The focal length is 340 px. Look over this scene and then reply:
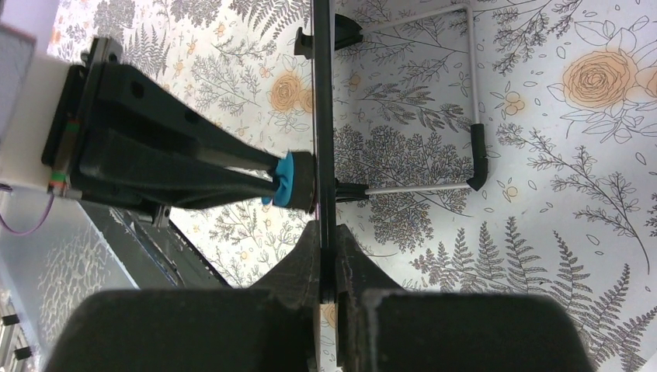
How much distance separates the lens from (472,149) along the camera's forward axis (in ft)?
0.87

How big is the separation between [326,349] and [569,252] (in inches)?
8.85

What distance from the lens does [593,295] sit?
0.22 m

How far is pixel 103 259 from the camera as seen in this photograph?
57.3 cm

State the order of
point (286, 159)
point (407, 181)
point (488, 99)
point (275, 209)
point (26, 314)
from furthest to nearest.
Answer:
point (26, 314) → point (275, 209) → point (407, 181) → point (488, 99) → point (286, 159)

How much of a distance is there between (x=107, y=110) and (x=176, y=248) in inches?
13.81

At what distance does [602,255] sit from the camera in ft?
0.72

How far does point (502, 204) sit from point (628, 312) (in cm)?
10.0

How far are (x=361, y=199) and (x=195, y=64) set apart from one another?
31.8 centimetres

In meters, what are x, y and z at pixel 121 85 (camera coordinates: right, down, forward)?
(-0.094, -0.046, 0.152)

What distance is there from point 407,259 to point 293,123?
0.608ft

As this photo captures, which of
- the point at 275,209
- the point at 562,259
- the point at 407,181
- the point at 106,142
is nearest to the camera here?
the point at 106,142

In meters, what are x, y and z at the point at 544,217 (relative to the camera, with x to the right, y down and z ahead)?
(0.155, 0.023, 0.238)

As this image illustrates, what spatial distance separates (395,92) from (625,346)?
0.25 metres

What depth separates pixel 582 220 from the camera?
22.7 cm

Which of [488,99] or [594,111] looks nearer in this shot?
[594,111]

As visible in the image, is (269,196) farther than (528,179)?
No

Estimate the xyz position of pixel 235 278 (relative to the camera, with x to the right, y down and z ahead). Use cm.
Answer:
(-11.1, 11.1, 40.2)

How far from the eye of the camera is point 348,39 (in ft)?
1.07

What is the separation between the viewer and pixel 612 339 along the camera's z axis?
21.4 cm

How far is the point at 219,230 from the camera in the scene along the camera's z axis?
0.42 m

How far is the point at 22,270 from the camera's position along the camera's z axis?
30.70 inches
